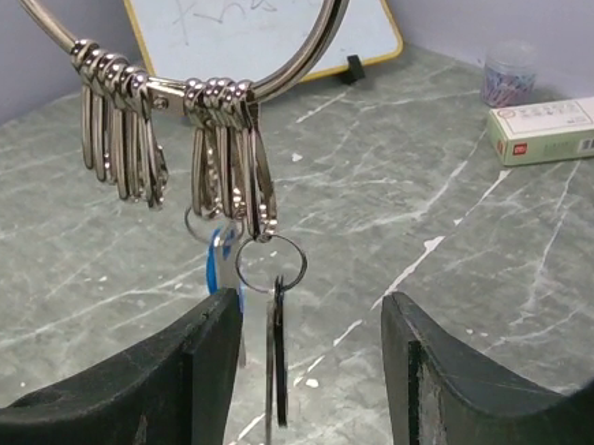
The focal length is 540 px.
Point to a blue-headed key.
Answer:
(215, 272)

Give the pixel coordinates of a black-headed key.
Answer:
(280, 351)

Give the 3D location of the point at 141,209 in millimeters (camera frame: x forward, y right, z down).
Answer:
(521, -147, -12)

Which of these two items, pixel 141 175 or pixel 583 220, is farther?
pixel 583 220

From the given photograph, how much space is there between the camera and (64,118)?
65.6 cm

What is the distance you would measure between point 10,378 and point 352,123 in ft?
1.32

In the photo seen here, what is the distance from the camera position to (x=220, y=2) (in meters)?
0.64

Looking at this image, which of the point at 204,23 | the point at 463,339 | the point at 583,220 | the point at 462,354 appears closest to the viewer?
the point at 462,354

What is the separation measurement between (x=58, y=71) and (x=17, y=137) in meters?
0.12

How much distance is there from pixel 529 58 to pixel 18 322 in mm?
554

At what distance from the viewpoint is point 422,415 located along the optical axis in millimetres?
91

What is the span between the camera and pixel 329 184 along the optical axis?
0.52 meters

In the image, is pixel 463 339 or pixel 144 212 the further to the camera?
pixel 144 212

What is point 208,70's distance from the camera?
2.008 feet

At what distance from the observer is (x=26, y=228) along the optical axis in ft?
1.70

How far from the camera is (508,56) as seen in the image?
570mm

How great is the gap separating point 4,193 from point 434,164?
436 mm

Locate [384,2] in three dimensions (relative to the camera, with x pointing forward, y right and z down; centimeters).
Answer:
(67.4, 11.0, -27.7)

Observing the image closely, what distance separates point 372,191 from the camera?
0.51 m
